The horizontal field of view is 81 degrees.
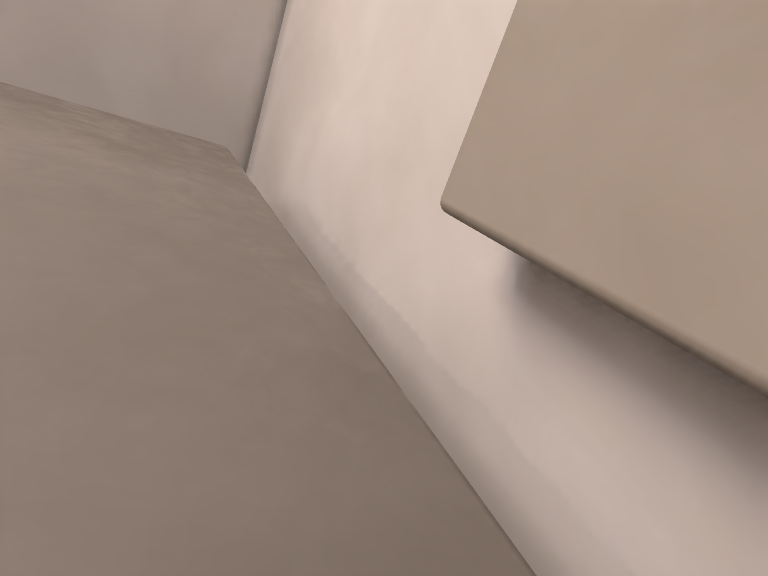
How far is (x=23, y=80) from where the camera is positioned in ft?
3.442

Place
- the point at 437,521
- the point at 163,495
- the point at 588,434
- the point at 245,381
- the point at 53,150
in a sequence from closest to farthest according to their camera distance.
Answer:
the point at 163,495 < the point at 437,521 < the point at 245,381 < the point at 588,434 < the point at 53,150

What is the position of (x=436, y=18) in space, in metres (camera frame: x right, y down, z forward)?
(0.064, -0.330, 0.550)

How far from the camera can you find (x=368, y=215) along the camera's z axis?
2.078ft

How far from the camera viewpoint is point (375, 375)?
0.950ft

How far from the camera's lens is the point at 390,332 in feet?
1.783

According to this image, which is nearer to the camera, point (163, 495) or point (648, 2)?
point (163, 495)

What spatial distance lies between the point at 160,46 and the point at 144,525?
128.9cm

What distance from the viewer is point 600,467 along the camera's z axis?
0.300m

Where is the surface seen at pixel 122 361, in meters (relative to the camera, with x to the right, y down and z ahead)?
(-0.128, 0.036, 0.219)

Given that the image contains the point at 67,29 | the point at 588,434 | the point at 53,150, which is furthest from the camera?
the point at 67,29

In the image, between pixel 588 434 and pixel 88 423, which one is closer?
pixel 88 423

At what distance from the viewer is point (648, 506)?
271mm

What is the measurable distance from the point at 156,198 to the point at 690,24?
463 mm

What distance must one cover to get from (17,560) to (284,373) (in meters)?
0.141

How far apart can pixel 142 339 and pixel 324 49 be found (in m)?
0.818

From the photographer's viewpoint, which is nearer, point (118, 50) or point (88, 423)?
point (88, 423)

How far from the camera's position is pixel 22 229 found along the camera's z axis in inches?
12.15

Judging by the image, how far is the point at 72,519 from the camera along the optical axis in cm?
14.3

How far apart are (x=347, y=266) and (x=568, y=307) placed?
38.7cm

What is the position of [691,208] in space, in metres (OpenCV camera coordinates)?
(0.132, -0.034, 0.193)

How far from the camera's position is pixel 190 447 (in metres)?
0.185

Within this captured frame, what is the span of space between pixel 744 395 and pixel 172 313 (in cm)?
32.6
